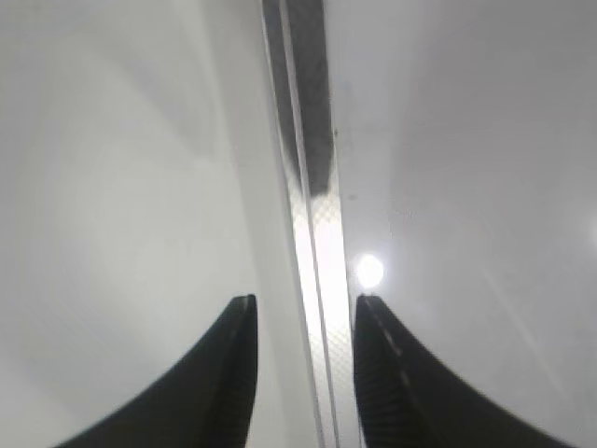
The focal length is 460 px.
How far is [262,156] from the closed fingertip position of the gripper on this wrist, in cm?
7.4

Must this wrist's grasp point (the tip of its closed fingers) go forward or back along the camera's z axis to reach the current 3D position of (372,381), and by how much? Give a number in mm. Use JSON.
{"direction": "back", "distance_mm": 22}

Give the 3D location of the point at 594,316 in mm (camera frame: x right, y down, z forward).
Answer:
(140, 51, 219)

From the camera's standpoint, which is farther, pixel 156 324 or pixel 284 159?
pixel 156 324

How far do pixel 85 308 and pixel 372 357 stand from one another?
14.5 cm

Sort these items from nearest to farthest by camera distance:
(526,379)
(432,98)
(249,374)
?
(249,374) < (432,98) < (526,379)

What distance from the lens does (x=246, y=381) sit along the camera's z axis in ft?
0.328

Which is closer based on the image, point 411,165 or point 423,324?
point 411,165

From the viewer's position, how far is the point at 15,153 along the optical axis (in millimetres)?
159

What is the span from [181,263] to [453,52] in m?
0.129

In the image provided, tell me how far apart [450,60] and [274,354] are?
0.149 metres

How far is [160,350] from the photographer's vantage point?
8.33 inches

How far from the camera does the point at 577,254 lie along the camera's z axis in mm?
199

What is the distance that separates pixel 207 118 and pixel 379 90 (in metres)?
0.060

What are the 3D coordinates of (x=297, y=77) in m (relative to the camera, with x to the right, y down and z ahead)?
(0.000, -0.044, 0.153)

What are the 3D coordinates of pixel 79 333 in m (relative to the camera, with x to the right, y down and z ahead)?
(-0.096, 0.055, 0.203)

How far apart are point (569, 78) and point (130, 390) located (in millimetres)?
229

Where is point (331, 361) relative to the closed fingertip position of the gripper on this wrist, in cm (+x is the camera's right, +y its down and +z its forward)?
(1.3, 3.9, 10.4)

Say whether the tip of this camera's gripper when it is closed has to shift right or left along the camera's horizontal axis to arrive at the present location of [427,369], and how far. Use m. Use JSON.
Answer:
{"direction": "right", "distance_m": 0.020}

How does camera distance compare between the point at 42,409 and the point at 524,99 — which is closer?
the point at 524,99

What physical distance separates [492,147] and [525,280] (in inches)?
2.78

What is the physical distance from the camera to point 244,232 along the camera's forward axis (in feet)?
0.599

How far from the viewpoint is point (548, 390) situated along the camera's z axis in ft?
0.809

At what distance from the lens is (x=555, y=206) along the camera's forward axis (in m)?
0.186

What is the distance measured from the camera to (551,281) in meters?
0.207

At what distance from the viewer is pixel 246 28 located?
144 mm

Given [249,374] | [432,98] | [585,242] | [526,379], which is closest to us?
[249,374]
